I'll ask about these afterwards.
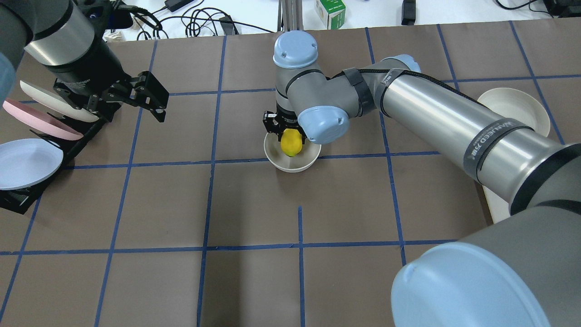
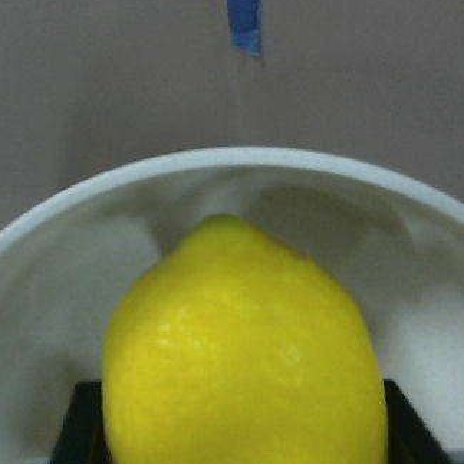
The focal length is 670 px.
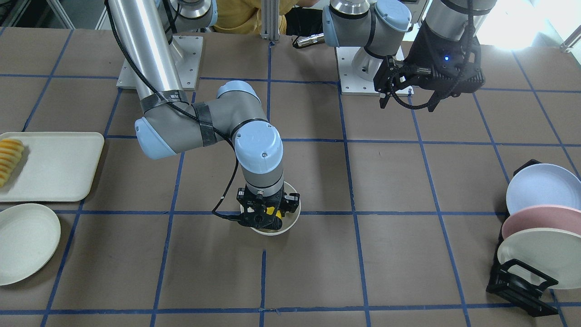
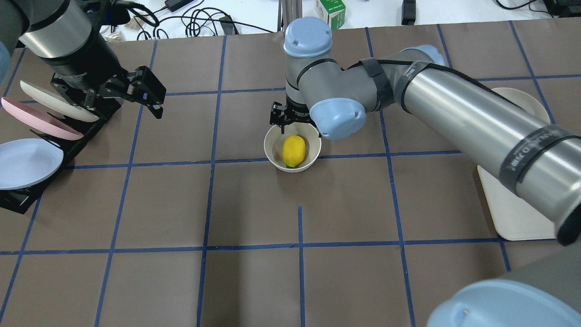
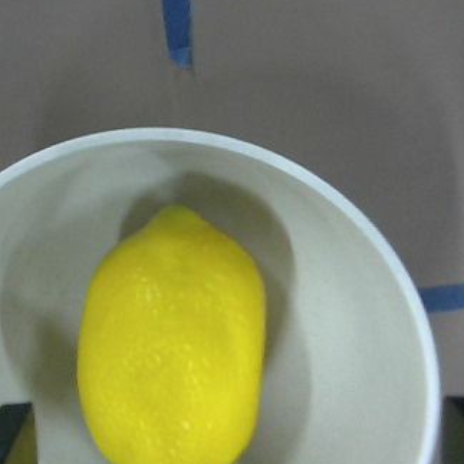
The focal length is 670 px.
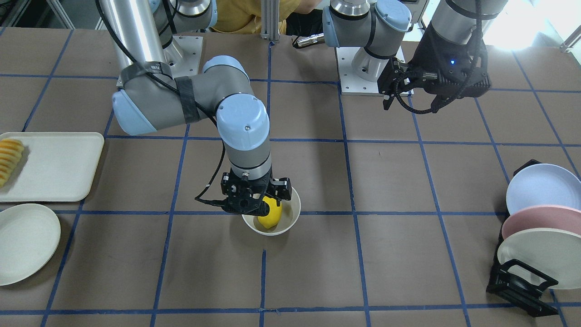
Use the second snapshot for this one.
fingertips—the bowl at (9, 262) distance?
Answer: Distance is 68 mm.
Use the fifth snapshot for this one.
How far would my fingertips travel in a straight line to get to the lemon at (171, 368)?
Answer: 36 mm.
